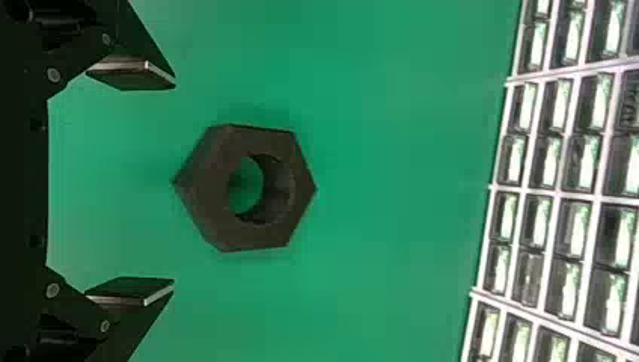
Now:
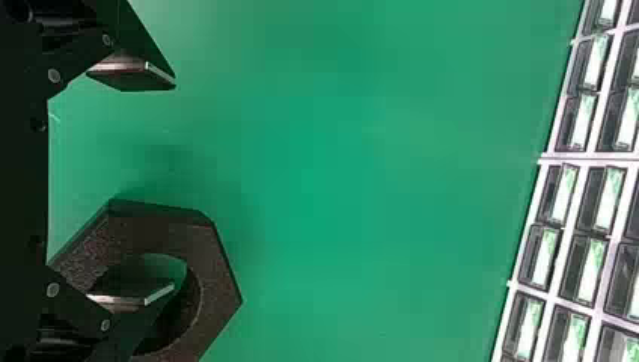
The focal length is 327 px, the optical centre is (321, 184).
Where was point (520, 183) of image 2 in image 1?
[492, 103]
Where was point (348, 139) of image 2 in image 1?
[362, 73]
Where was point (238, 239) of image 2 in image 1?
hidden
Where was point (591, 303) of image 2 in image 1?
[552, 187]
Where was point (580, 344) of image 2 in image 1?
[546, 218]
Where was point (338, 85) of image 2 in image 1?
[350, 28]
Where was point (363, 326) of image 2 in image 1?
[387, 222]
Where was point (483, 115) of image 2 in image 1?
[459, 47]
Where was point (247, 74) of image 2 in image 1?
[285, 24]
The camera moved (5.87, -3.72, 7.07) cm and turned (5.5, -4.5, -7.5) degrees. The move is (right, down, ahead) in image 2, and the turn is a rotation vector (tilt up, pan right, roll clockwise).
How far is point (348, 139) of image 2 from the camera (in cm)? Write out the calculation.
In image 1: (362, 73)
Lens distortion: small
Corrected for the turn = (362, 73) rotated by (-5.5, 4.5, 7.5) degrees = (399, 113)
Shift in x = 399 - 348 = 51 px
Pixels from centre = 399 - 321 = 78 px
Depth = (focal length · move right - pixels from centre · move ahead) / shift = (327 · 5.87 - 78 · 7.07) / 51 = (1919.49 - 551.46) / 51 = 1368.03 / 51 = 26.8 cm
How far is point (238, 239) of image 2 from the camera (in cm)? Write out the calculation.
In image 1: hidden, so can't triangulate
Estimated depth ≈ 22.9 cm
